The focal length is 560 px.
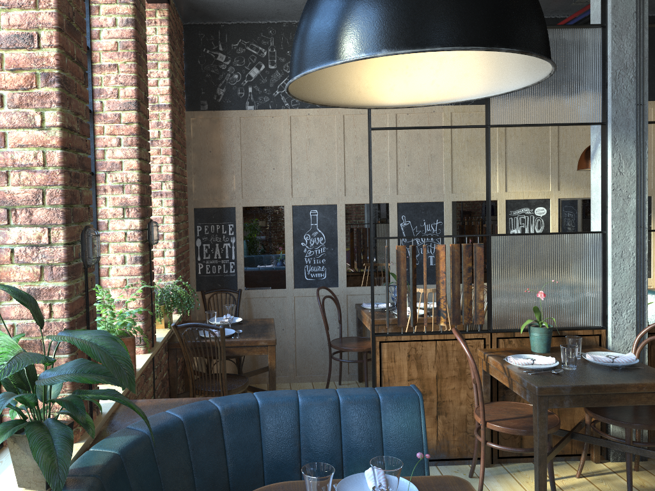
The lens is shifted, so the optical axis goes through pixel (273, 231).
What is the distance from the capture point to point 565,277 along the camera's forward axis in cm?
349

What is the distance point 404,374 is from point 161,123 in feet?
8.33

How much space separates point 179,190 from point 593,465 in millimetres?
3458

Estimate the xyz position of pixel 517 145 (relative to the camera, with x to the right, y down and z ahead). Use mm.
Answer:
(2242, -790, 5202)

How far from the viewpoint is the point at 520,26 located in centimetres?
94

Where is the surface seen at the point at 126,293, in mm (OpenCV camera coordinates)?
(-822, 348, 3153)

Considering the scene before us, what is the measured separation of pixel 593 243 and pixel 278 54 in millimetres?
3053

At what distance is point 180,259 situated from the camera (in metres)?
4.56

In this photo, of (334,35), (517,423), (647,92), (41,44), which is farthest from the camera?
(647,92)

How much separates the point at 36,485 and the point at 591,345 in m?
3.23

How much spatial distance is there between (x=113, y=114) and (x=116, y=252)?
77 centimetres

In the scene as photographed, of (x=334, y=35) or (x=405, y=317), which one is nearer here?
(x=334, y=35)

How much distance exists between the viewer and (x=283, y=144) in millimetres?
5142

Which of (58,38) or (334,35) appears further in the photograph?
(58,38)

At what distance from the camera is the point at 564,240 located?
11.4 ft

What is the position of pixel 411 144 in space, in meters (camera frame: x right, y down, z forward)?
(1.26, -0.80, 5.18)

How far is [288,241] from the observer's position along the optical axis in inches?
204

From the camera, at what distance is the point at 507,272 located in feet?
11.4

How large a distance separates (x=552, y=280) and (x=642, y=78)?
4.37 feet

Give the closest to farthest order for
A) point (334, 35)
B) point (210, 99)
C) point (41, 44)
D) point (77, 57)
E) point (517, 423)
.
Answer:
point (334, 35) < point (41, 44) < point (77, 57) < point (517, 423) < point (210, 99)

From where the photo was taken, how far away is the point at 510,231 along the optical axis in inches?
206

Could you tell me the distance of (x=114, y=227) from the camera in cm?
314

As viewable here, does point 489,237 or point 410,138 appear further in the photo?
point 410,138
